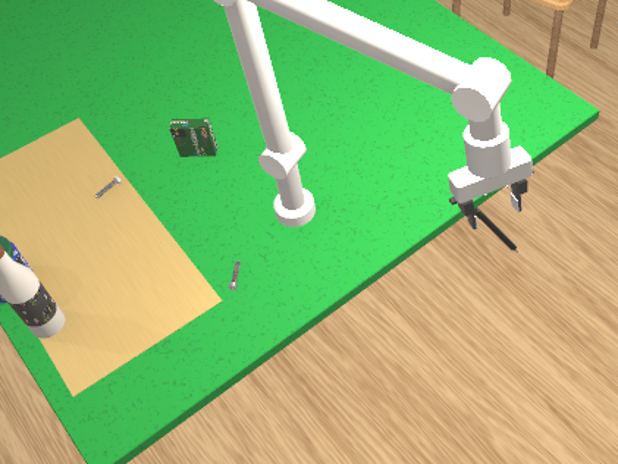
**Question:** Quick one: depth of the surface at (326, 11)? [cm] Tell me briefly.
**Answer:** Around 108 cm.

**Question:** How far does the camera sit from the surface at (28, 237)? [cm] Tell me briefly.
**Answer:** 159 cm, roughly.

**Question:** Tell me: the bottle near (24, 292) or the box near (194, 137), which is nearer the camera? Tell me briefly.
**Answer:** The bottle is closer to the camera.

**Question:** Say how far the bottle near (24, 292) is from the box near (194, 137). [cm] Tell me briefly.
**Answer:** approx 46 cm

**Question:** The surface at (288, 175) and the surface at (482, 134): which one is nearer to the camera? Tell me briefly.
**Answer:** The surface at (482, 134) sits closer.

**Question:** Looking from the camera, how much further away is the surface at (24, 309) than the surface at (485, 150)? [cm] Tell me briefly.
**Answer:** About 29 cm further away.

